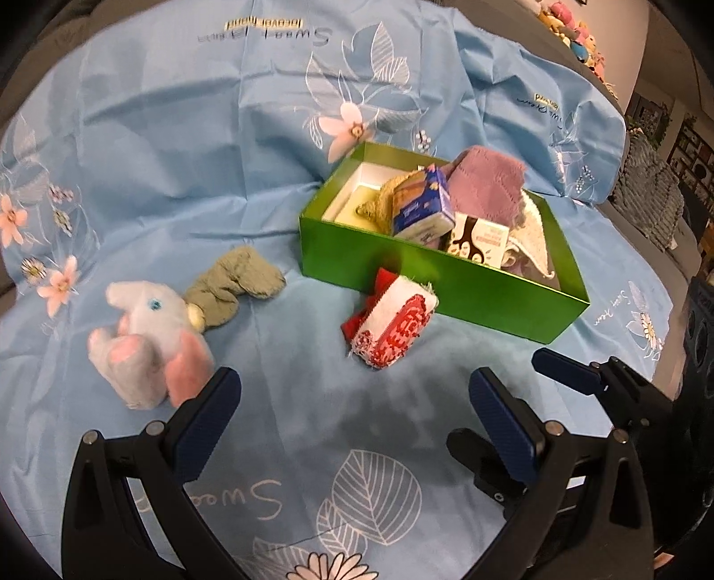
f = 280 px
does point 552,300 exceed 9 cm in distance from the camera
Yes.
Work out how far point 127,217 is from the camera's viewpoint. No need to be exact.
Around 28 cm.
Depth of point 448,145 from the viewer? No need to be exact.
Around 42 cm.
please estimate depth for point 478,96
No need to be exact.
Around 38 cm.
Find the distance between point 262,437 and the camera. No need to be exact.
Around 17 cm.
is point 439,478 nearer to camera compared to point 344,330
Yes.
